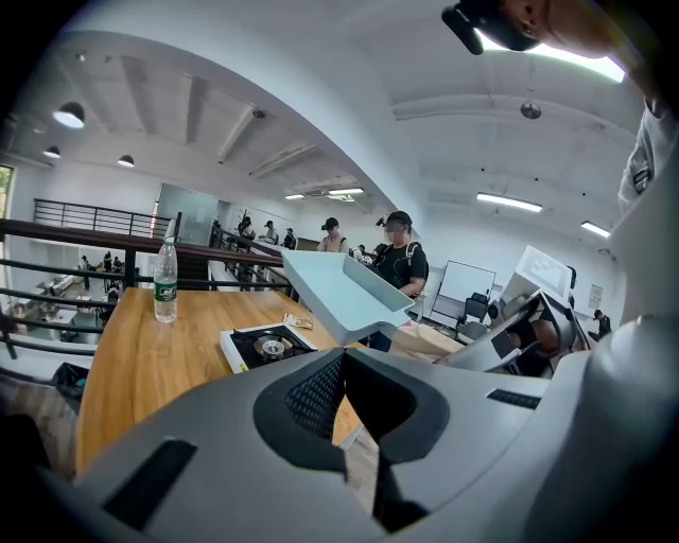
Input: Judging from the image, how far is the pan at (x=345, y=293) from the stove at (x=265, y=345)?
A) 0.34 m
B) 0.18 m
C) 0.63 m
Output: A)
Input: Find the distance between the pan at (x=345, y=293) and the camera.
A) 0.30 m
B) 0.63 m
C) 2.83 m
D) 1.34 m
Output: A)
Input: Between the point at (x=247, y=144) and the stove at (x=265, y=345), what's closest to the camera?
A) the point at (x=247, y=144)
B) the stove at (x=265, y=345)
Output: B)
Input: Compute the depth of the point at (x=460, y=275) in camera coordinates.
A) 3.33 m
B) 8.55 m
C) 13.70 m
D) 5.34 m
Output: A)
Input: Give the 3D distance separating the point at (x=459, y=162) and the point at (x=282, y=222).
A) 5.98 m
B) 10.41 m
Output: A)
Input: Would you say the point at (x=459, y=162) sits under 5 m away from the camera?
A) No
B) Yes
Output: B)
